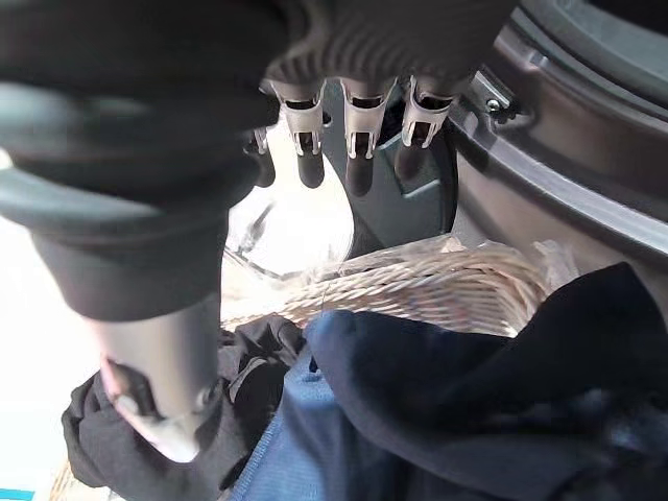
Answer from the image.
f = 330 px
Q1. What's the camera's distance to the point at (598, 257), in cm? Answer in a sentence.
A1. From the lens, the point at (598, 257) is about 25.4 cm away.

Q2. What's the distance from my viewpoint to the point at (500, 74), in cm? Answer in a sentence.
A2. In camera coordinates, the point at (500, 74) has a depth of 20.0 cm.

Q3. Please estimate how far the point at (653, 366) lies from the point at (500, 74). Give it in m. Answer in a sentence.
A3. A string stretched from the point at (653, 366) to the point at (500, 74) would measure 0.185 m.

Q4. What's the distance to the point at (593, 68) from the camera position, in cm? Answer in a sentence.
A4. In camera coordinates, the point at (593, 68) has a depth of 16.0 cm.

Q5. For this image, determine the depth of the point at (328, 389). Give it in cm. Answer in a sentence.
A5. The point at (328, 389) lies at roughly 14.7 cm from the camera.

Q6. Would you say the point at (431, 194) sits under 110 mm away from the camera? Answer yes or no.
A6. no

